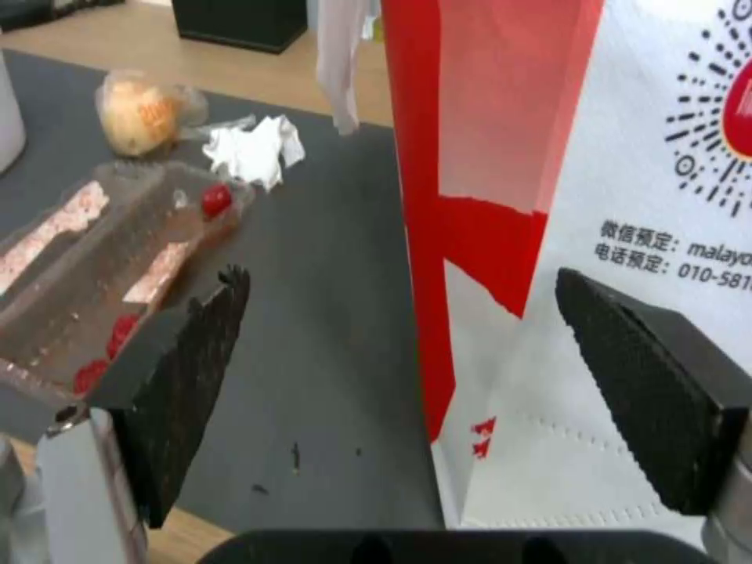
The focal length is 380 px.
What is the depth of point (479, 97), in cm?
13.0
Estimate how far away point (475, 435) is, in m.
0.17
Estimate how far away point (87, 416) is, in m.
0.07
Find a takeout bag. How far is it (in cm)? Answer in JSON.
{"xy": [596, 236], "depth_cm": 12.1}
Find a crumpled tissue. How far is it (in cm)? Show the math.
Pixel: (253, 149)
Edges: (211, 164), (301, 144)
Size in pixels = sqrt((301 - 211)^2 + (164 - 144)^2) = 92 px
Actual size ≈ 10.3 cm
Distance from the camera = focal length * actual size / size in pixels = 380 * 10.3 / 92 = 42.5 cm
